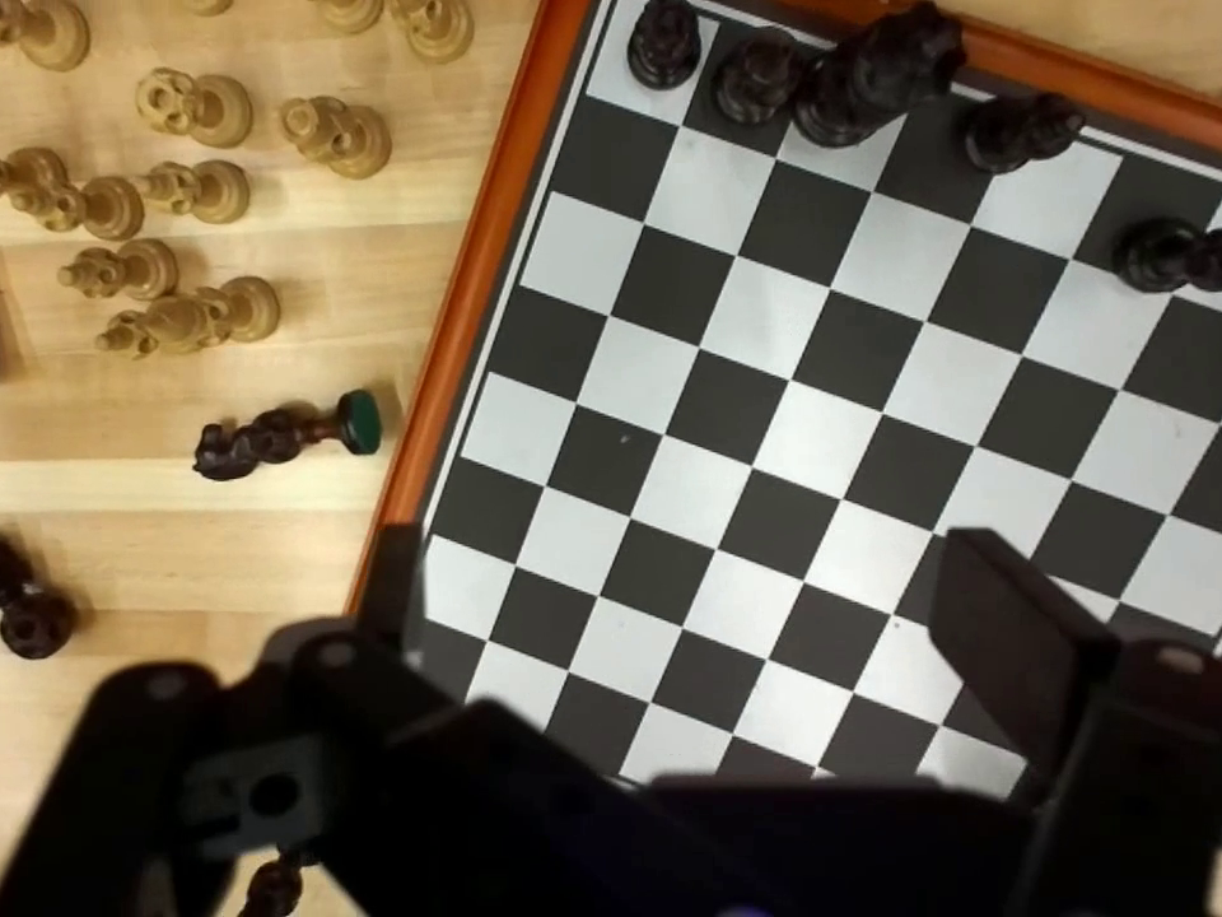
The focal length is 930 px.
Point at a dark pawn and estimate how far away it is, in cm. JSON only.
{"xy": [665, 42], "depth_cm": 31.9}
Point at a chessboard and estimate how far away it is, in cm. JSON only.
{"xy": [800, 352], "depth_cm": 38.1}
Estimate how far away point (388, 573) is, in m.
0.14
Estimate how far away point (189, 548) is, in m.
0.46
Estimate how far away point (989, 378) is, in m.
0.37
